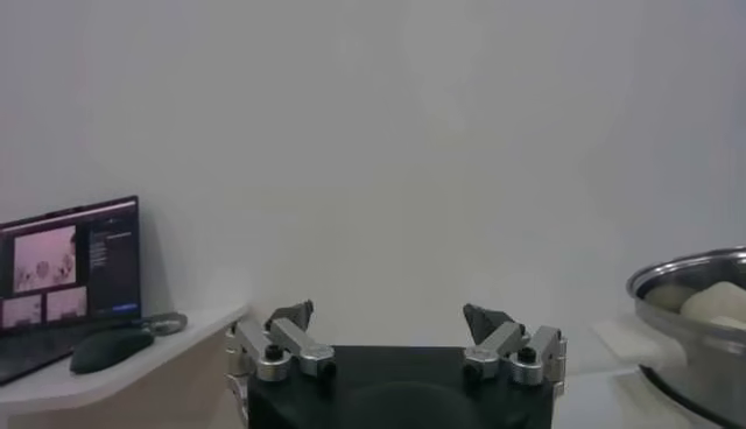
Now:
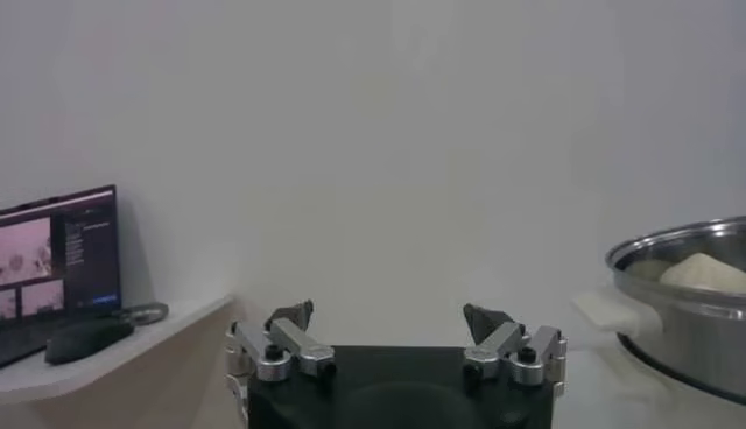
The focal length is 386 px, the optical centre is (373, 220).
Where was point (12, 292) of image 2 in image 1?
[37, 297]
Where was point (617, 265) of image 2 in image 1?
[637, 292]
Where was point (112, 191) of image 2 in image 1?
[134, 202]
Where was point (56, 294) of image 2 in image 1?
[79, 301]
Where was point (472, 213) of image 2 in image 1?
[489, 231]
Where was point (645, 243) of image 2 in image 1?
[667, 268]
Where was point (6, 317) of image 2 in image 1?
[31, 322]
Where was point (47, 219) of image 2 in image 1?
[72, 228]
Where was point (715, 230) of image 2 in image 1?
[740, 257]
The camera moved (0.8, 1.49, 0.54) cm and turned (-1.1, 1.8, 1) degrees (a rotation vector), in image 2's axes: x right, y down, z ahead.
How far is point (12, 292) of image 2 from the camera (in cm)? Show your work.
Match in image 1: (37, 297)
Lens distortion: small
With the camera's turn undone = (37, 297) rotated by (1.1, -1.8, -1) degrees = (18, 297)
Disparity in x = 18 − 12 = 6 px, too small to triangulate
Depth ≈ 77.7 cm
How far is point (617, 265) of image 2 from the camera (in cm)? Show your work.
Match in image 1: (637, 292)
Lens distortion: small
With the camera's turn undone = (637, 292) rotated by (1.1, -1.8, -1) degrees = (620, 279)
Disparity in y = 279 − 265 = 14 px
Pixels from centre = 279 − 220 = 59 px
Depth = (focal length × move down − pixels from centre × move ahead) ÷ disparity = (386 × 1.49 − 59 × 0.54) ÷ 14 = (575.14 − 31.86) ÷ 14 = 543.28 ÷ 14 = 38.8 cm
